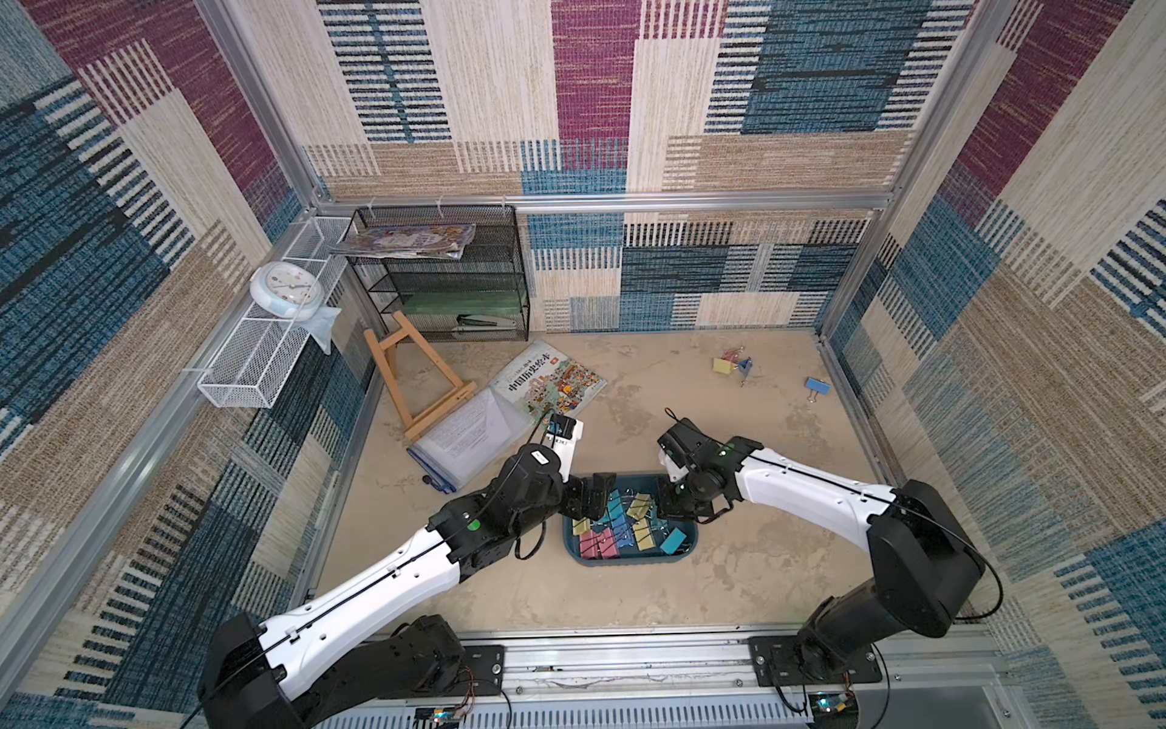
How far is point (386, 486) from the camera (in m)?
0.961
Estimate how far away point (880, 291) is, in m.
1.036
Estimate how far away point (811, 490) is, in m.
0.533
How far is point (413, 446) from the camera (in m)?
1.006
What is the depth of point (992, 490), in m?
0.763
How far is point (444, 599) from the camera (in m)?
0.825
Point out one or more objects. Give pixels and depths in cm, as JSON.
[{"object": "clear mesh document pouch", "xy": [462, 449], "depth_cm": 100.5}, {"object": "black stapler on shelf", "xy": [464, 319], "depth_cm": 112.4}, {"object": "white round clock", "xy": [298, 292], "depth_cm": 77.2}, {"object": "black mesh shelf rack", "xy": [480, 294], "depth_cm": 110.3}, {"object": "magazine on rack top", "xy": [448, 241], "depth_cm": 88.4}, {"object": "wooden tabletop easel", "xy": [414, 430], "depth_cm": 99.2}]
